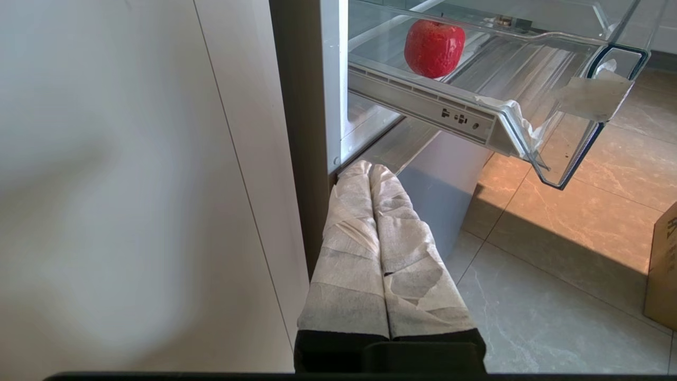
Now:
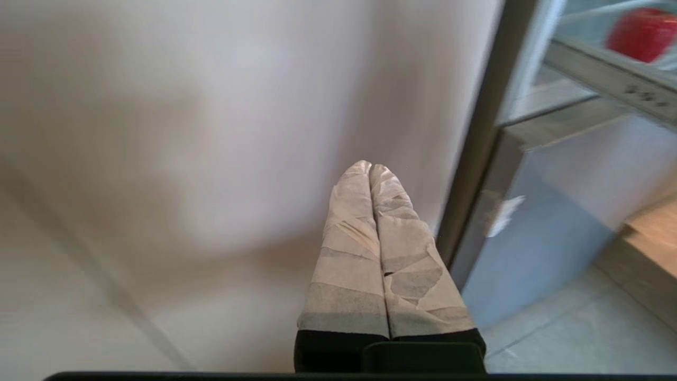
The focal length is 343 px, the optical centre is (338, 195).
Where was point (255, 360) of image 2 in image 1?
out of view
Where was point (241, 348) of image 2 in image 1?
out of view
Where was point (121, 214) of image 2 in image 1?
out of view
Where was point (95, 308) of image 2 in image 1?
out of view
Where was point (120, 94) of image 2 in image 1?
out of view
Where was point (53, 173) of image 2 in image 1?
out of view
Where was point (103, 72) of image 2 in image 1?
out of view
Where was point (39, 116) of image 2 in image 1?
out of view
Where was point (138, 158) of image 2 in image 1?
out of view
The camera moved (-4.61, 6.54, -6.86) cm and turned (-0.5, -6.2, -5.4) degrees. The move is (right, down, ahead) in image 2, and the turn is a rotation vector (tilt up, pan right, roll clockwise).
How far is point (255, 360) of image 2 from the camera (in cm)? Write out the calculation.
In image 1: out of view, so can't triangulate
Depth ≈ 68.2 cm
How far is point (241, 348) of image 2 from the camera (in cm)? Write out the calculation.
In image 1: out of view, so can't triangulate
Depth ≈ 62.4 cm
